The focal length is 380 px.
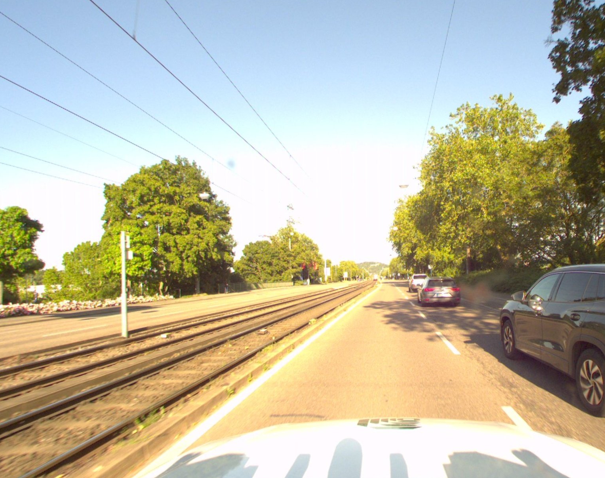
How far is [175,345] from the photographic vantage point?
10675 mm

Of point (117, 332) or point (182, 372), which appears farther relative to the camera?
point (117, 332)

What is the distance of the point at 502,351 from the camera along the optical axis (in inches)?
265

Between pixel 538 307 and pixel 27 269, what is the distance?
99.0 feet

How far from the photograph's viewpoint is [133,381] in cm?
744

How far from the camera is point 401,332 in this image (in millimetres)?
9711

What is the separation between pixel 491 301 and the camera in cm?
1804

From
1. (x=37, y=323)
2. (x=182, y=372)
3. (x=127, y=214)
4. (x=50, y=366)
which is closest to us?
(x=182, y=372)

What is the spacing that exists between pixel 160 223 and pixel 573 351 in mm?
42756

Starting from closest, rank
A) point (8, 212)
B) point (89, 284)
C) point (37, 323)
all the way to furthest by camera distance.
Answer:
1. point (37, 323)
2. point (8, 212)
3. point (89, 284)

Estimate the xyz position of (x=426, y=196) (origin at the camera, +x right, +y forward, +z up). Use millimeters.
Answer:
(14445, 42729, 4870)

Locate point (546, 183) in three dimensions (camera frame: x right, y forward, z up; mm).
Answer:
(16709, 23796, 3869)

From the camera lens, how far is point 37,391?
6.84 meters

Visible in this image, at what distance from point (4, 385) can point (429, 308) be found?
45.2 feet

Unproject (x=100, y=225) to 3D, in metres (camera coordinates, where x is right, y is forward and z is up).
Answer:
(-20.61, 46.61, 1.13)

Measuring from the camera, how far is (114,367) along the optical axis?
330 inches

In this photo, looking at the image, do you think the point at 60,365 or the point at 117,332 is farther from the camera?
the point at 117,332

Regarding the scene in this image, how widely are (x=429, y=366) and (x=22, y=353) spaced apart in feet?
32.6

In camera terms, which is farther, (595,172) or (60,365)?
(595,172)

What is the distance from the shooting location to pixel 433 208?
43329mm

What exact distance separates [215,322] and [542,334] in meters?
14.7

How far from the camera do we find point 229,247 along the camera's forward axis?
50.9m

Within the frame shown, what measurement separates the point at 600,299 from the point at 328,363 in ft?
14.7
